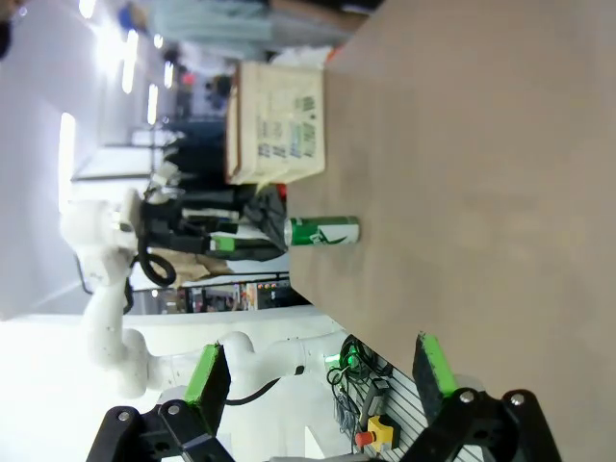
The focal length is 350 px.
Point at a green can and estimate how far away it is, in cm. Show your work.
Location: (320, 230)
Opposite edges: (284, 231), (358, 231)
Size in pixels = 358 - 284 = 74 px
True size ≈ 13.7 cm
Depth = focal length * true size / size in pixels = 350 * 13.7 / 74 = 64.8 cm
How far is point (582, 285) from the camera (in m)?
0.227
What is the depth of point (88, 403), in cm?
151.3
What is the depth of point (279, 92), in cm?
75.5
